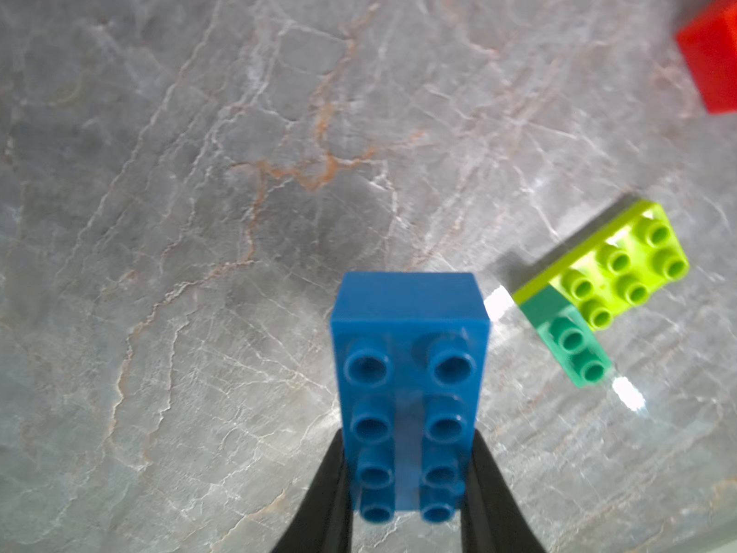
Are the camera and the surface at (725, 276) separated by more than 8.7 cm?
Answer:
yes
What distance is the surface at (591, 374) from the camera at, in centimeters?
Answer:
about 10.6 cm
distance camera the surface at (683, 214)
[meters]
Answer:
about 0.110 m
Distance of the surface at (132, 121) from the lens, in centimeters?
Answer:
about 11.8 cm
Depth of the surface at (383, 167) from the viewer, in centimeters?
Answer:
about 11.5 cm
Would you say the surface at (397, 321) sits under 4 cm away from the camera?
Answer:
no
